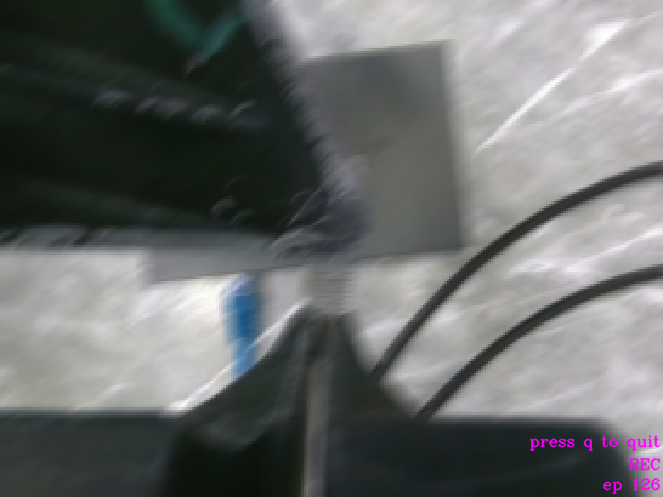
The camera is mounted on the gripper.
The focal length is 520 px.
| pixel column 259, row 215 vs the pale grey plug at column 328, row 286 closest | pixel column 259, row 215 |
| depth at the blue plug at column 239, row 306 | 26.2 cm |
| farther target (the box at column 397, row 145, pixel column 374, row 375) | the box at column 397, row 145 |
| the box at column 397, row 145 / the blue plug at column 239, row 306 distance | 11.1 cm |
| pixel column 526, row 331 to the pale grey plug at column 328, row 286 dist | 16.9 cm |
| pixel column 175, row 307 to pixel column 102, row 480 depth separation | 25.0 cm |
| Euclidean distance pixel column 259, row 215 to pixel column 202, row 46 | 2.9 cm |
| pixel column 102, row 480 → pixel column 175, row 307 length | 26.0 cm |
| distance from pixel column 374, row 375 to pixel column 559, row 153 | 21.5 cm |
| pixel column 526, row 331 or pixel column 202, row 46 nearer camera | pixel column 202, row 46 |
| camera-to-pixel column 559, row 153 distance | 26.6 cm |
